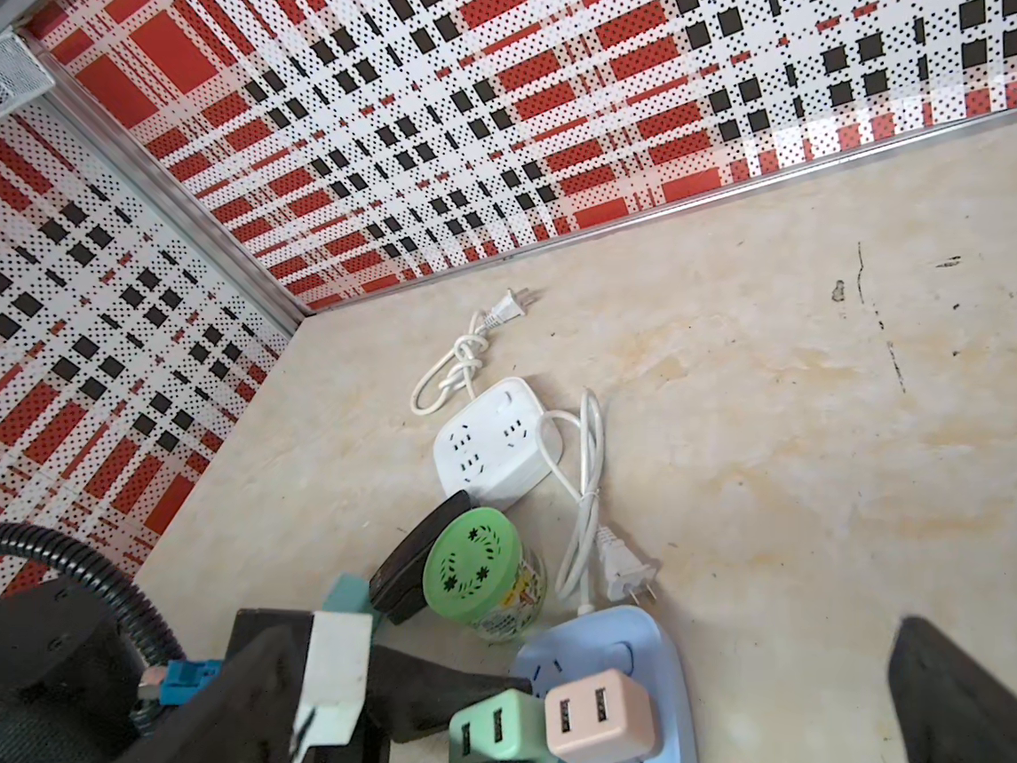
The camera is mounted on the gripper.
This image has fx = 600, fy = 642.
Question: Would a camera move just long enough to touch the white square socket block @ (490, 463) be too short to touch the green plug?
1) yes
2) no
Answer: 2

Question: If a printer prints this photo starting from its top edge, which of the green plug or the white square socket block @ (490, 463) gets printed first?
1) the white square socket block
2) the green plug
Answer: 1

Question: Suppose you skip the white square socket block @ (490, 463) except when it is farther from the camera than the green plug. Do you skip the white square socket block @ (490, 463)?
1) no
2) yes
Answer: 1

